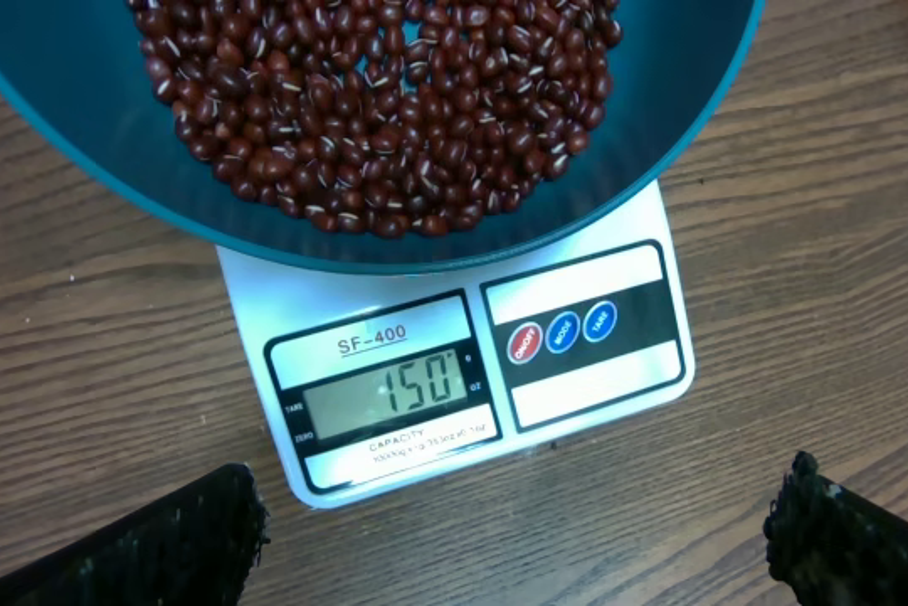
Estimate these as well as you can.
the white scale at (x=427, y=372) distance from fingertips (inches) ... 3.9
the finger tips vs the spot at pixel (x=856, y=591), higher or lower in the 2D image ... higher
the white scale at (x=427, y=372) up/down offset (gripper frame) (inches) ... down: 1.2
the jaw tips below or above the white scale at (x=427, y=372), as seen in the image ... below
